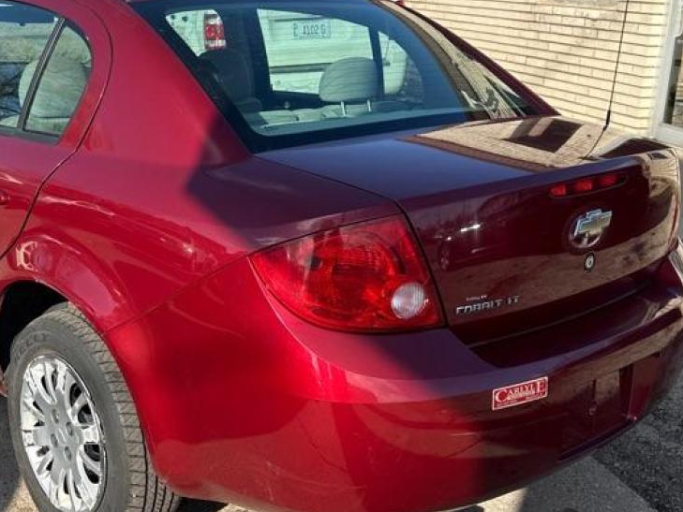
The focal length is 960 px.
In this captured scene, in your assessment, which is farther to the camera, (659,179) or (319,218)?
(659,179)

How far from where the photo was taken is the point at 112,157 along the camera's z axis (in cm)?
257

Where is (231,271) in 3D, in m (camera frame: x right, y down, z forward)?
(-0.25, 0.04, 2.22)

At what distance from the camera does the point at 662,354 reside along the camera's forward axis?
2.83 meters

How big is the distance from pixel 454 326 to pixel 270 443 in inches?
20.3

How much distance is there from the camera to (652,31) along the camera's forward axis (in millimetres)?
7767

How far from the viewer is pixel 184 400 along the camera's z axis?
236 cm

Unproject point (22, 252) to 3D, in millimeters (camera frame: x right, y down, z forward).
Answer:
(-933, -10, 2745)

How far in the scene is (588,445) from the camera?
2631 millimetres

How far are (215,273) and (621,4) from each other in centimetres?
667

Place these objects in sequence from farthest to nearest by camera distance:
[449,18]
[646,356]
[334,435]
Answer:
[449,18]
[646,356]
[334,435]

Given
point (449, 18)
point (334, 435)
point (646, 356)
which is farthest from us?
point (449, 18)

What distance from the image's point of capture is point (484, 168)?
8.07 ft

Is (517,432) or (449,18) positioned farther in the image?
(449,18)

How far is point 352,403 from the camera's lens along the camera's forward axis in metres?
2.16

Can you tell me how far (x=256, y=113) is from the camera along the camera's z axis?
8.71 feet

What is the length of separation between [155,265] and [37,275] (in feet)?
1.71

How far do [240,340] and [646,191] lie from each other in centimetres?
129

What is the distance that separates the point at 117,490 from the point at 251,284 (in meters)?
0.80

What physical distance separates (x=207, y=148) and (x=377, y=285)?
1.94ft

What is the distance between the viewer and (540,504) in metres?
3.31

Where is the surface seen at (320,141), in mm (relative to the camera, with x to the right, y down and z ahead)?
(-58, -310, 2621)

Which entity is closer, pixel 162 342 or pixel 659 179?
pixel 162 342
